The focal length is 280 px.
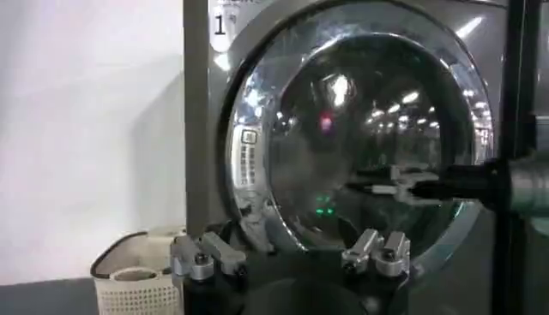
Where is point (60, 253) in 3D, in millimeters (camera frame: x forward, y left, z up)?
(1063, 813, -351)

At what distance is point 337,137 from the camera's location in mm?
538

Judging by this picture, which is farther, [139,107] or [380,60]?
[139,107]

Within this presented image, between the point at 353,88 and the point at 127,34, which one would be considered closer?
the point at 353,88

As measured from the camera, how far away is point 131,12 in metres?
1.083

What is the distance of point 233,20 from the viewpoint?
463 mm

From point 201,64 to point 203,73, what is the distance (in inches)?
0.59

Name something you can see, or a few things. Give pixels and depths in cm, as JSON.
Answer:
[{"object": "dryer door", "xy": [360, 128], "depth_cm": 54.2}]

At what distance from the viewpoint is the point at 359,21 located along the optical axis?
47.9 cm

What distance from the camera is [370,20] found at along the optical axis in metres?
0.480

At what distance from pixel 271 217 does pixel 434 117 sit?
370mm

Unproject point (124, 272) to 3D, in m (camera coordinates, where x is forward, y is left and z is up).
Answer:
(0.710, 0.380, -0.282)

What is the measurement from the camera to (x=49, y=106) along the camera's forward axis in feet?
3.431

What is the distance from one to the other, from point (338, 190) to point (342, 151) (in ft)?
0.243

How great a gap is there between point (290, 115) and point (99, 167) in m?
0.913

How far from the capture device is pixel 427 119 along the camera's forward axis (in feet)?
1.801

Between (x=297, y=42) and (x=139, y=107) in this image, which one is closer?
(x=297, y=42)

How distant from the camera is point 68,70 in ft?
3.456
